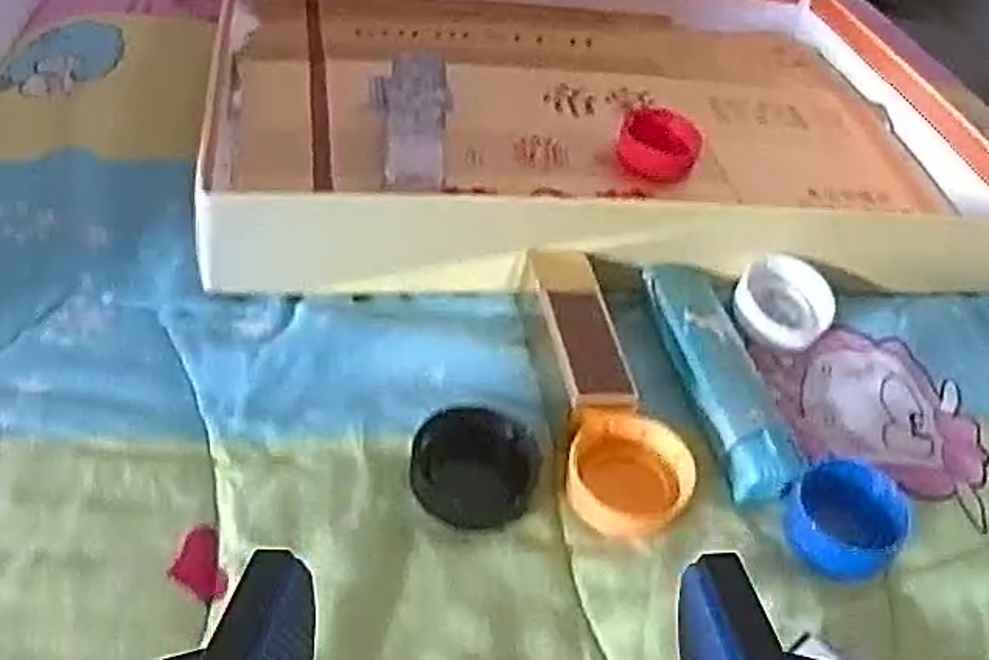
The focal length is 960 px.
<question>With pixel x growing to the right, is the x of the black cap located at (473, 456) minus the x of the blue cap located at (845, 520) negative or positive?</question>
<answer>negative</answer>
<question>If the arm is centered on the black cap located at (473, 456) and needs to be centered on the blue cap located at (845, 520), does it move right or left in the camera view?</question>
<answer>right</answer>
